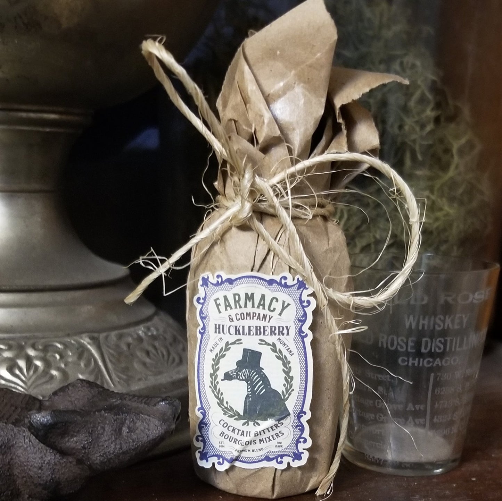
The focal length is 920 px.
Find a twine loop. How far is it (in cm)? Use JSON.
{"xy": [286, 211], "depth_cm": 21.8}
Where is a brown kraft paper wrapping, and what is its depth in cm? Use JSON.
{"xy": [323, 353], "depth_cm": 22.7}
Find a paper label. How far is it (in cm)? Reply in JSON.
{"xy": [252, 370], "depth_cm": 22.3}
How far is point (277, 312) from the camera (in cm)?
22.2
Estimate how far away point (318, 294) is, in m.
0.22
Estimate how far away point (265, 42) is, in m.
0.22
